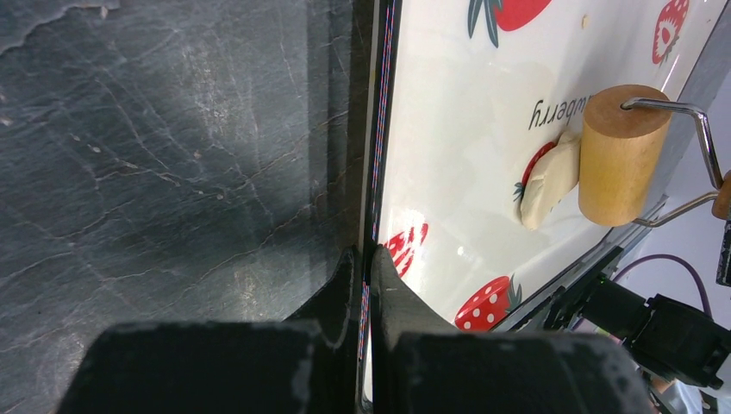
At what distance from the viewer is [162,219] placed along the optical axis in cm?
10.1

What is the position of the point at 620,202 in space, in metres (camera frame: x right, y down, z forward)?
(0.153, -0.004, 0.228)

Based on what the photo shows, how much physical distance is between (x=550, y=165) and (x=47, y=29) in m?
0.230

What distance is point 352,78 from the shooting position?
0.395 ft

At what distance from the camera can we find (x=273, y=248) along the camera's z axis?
0.131 meters

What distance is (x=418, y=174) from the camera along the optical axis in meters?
0.161

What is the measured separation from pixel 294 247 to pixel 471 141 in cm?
9.7

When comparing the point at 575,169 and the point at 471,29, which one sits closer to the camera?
the point at 471,29

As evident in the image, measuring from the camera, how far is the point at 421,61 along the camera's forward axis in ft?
0.433

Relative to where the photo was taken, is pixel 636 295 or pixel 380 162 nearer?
pixel 380 162

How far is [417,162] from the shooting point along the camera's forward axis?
157 mm

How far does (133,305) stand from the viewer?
0.349 ft

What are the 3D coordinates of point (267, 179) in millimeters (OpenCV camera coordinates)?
(-33, -9, 117)

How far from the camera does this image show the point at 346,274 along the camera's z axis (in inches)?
4.34

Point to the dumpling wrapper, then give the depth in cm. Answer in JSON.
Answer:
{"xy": [546, 185], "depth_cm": 23.1}

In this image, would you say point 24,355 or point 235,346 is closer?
point 235,346

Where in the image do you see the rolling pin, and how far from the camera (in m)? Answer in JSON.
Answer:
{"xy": [621, 155], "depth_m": 0.203}

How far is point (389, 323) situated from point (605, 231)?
462mm

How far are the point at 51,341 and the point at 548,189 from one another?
0.805ft
